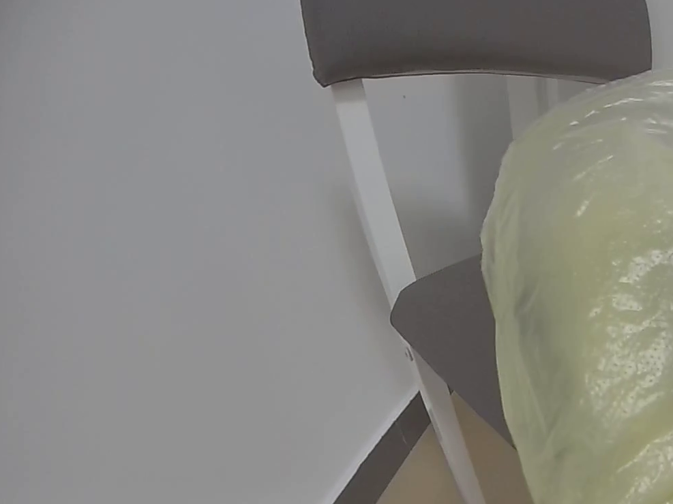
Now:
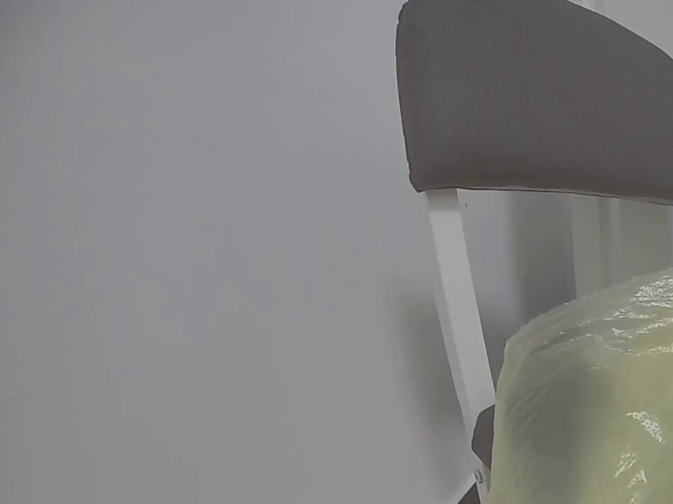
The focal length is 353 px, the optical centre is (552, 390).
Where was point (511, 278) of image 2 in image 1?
[455, 169]
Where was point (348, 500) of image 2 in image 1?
[305, 397]
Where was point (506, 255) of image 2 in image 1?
[449, 144]
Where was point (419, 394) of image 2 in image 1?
[364, 290]
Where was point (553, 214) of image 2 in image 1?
[501, 101]
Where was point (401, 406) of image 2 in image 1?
[347, 303]
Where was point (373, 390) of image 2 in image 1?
[317, 289]
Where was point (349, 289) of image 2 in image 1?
[283, 192]
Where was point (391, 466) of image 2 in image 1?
[343, 362]
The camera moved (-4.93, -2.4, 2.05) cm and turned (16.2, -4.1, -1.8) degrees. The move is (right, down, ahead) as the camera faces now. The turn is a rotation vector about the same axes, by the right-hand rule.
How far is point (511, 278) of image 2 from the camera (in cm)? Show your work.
Same point in image 1: (455, 169)
Lens distortion: too large to triangulate
Estimated depth: about 75.2 cm
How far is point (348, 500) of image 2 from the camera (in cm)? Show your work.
Same point in image 1: (305, 397)
Lens distortion: too large to triangulate
Estimated depth: about 44.7 cm
